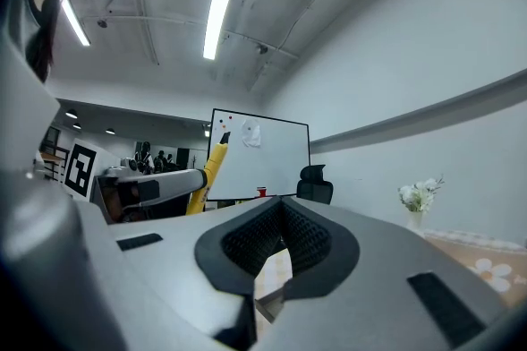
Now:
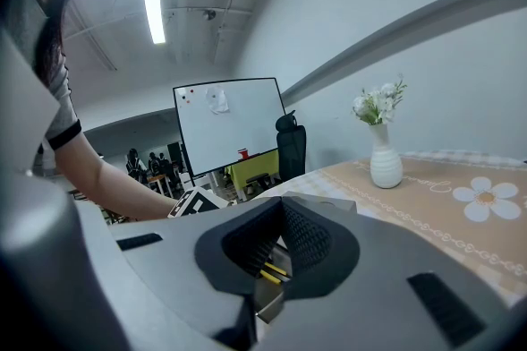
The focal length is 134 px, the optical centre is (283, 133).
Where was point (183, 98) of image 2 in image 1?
[221, 121]
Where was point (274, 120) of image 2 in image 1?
[299, 167]
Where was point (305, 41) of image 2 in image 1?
[346, 101]
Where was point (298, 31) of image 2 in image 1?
[341, 90]
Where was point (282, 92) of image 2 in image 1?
[311, 140]
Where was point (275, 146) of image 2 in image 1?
[293, 192]
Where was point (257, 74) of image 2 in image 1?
[291, 117]
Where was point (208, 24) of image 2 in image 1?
[257, 56]
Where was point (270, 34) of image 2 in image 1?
[312, 83]
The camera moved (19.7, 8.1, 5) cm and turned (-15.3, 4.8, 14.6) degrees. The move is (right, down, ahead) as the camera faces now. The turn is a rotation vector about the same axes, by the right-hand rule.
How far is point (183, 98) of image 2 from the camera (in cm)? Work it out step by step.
Match in image 1: (221, 121)
Lens distortion: too large to triangulate
Estimated depth ≈ 113.5 cm
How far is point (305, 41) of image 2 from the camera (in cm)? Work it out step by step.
Match in image 1: (346, 101)
Lens distortion: too large to triangulate
Estimated depth ≈ 119.2 cm
